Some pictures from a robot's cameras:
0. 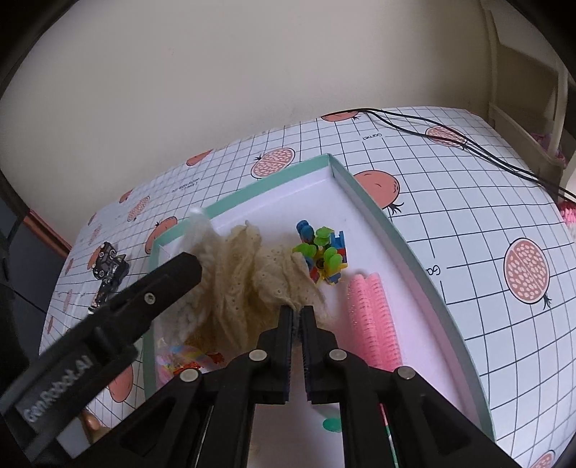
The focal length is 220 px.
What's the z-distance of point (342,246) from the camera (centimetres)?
Approx. 14.4 cm.

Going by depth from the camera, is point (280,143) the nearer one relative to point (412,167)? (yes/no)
No.

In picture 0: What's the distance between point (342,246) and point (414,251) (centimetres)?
Approx. 6.8 cm.

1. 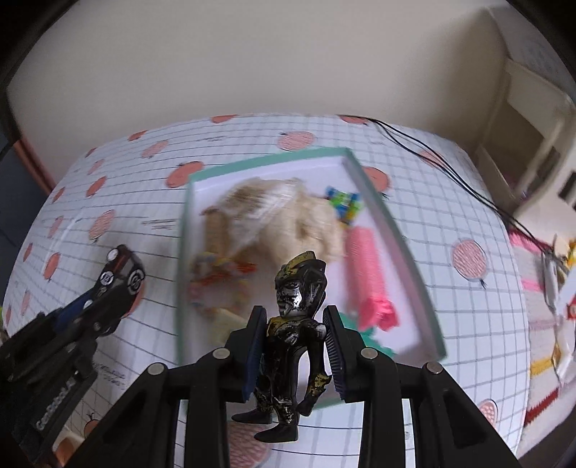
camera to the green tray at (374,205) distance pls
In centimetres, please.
Approx. 24.9 cm.

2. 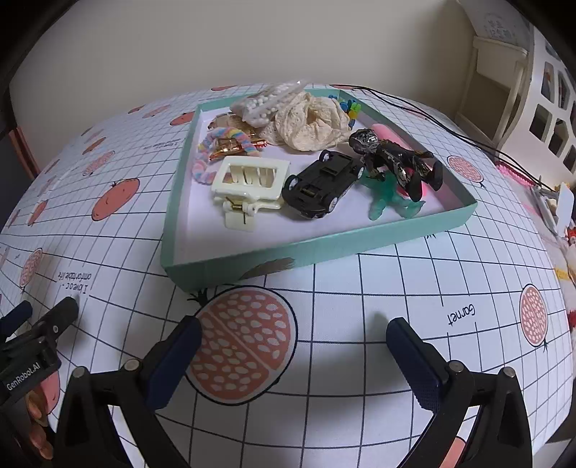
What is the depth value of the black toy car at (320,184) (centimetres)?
Approx. 14.0 cm.

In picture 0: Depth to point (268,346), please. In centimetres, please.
Approx. 8.3 cm.

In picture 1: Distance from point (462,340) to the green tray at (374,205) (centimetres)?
Approx. 18.9 cm.

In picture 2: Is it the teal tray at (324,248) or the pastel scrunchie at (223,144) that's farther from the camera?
The pastel scrunchie.

